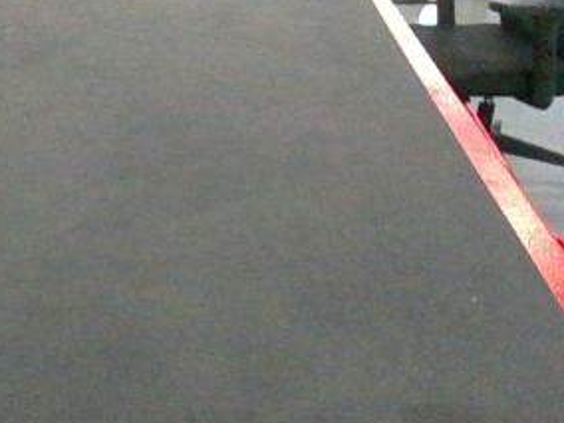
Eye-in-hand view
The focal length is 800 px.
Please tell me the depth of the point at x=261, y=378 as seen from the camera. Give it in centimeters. Somewhere near 43.8 centimeters.
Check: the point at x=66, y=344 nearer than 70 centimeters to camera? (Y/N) Y
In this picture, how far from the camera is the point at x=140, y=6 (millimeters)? Roughly 1113 millimeters.
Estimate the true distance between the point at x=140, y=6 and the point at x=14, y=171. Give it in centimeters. Estimated: 52.6 centimeters.
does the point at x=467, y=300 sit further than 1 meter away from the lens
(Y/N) N
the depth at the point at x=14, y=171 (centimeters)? Its depth is about 65.2 centimeters.
